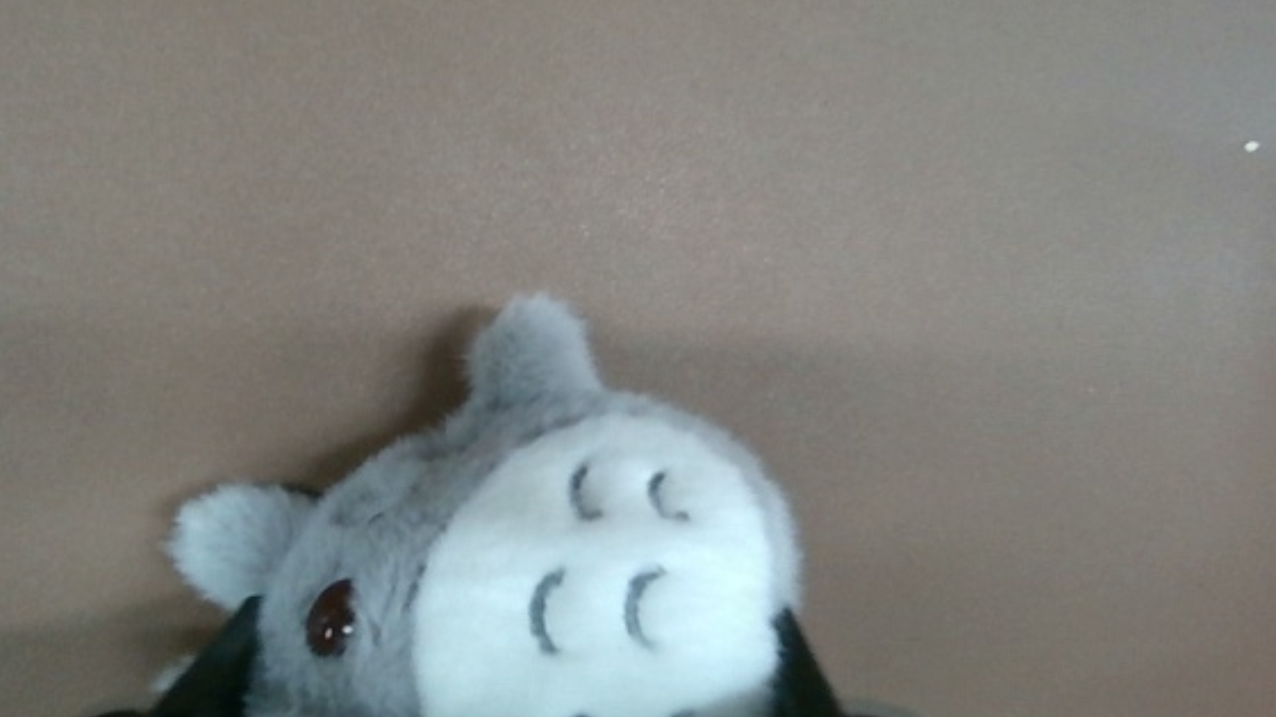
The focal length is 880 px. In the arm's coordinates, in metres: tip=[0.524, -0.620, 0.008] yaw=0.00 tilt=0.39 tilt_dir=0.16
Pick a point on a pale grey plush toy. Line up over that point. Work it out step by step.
Pale grey plush toy: pixel (515, 668)
Where the gripper would land: (516, 659)
Error right in the picture ≈ -0.015 m
Error up in the picture ≈ 0.019 m
Picture right, in the arm's axes = (cos(yaw), sin(yaw)) = (cos(0.00), sin(0.00)) = (1.000, 0.000)
Picture up, in the arm's axes = (-sin(yaw), cos(yaw)) = (0.000, 1.000)
Move = error right * picture right + error up * picture up = -0.015 * (1.000, 0.000) + 0.019 * (0.000, 1.000) = (-0.015, 0.019) m
Target = tip + move = (0.524, -0.620) + (-0.015, 0.019) = (0.509, -0.601) m
Length of the move = sqrt((-0.015)^2 + 0.019^2) = 0.024 m
Lined up before the move (within 0.02 m)? 0.024 >= 0.02, so no
